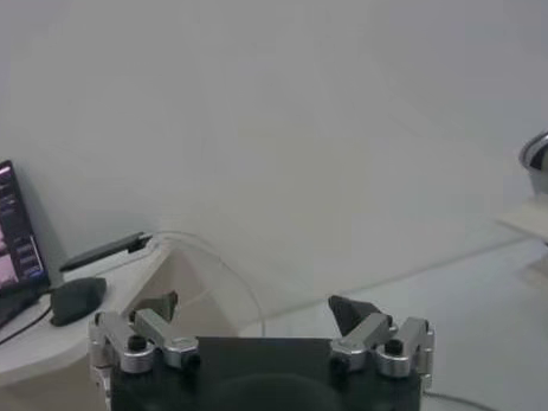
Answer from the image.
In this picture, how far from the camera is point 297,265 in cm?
about 72.0 cm

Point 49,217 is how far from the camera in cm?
about 74.4 cm

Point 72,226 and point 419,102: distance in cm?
about 67.3 cm

